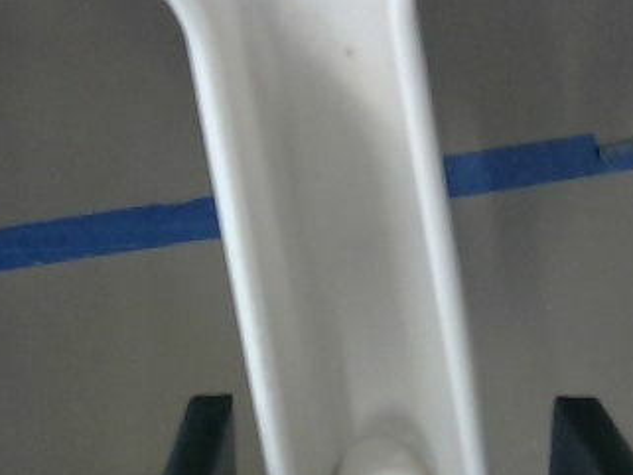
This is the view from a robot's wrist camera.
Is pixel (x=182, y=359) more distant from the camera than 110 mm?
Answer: yes
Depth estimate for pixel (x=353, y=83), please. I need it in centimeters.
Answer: around 14.8 cm
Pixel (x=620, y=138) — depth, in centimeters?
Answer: around 20.1 cm
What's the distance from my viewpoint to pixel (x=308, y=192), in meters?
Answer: around 0.151 m
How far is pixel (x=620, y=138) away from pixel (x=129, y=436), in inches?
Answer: around 5.1 in
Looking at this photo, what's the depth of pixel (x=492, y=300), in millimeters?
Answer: around 208 mm
